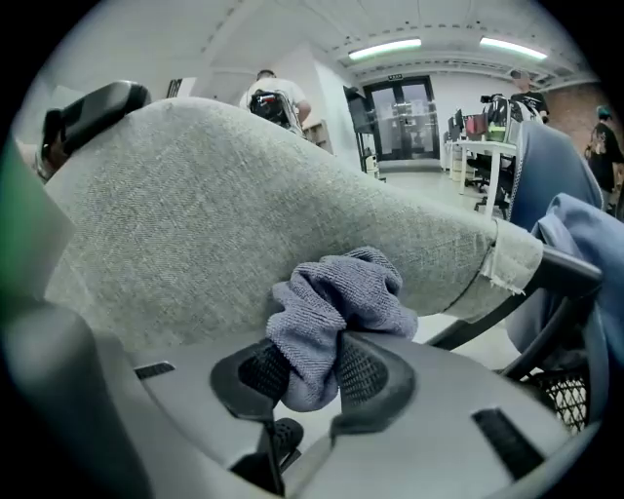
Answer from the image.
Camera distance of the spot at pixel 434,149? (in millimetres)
2935
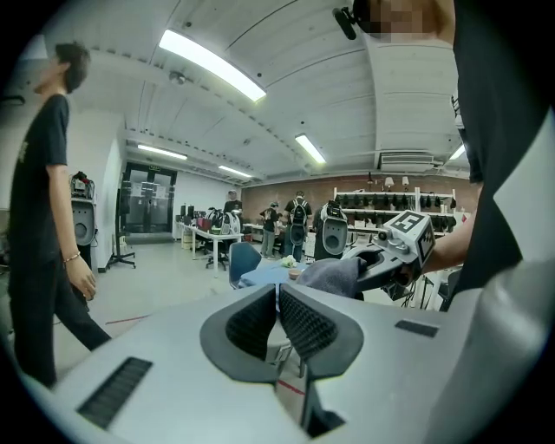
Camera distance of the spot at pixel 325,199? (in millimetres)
4275
